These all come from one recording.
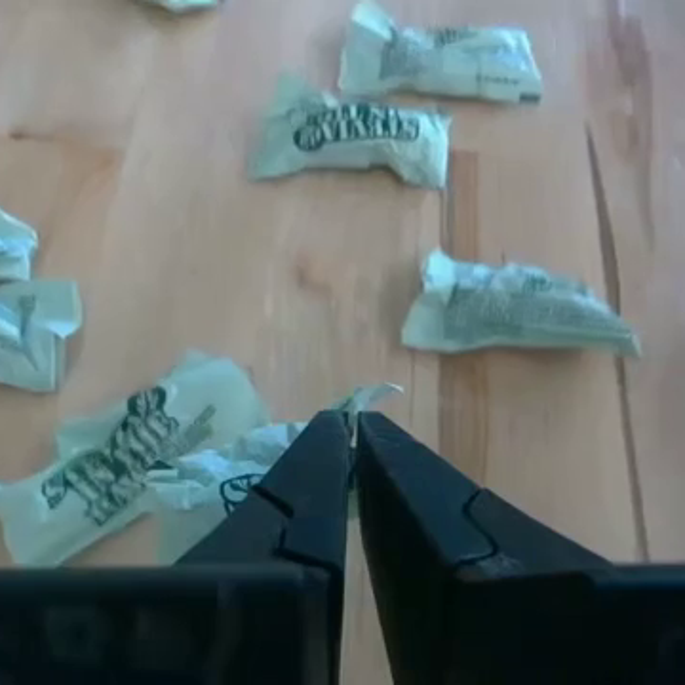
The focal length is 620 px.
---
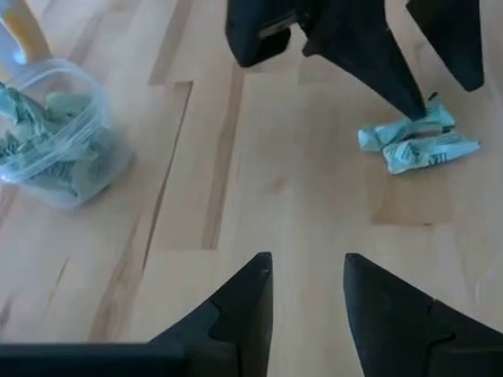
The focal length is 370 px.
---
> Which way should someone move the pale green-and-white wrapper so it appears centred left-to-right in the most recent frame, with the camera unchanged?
left
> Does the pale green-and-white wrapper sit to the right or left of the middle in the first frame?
right
